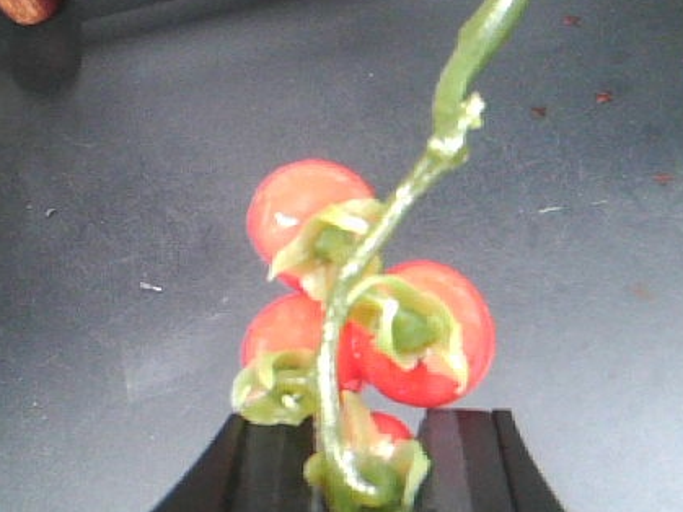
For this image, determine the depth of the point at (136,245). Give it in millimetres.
Looks like 568mm.
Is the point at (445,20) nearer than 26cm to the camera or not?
no
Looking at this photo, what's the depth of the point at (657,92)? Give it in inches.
The camera is 22.6in from the point at (657,92).
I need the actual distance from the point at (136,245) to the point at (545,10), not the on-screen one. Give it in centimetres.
They're about 35.6cm apart.
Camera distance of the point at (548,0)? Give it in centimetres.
62.8cm.
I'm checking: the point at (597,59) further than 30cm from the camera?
yes
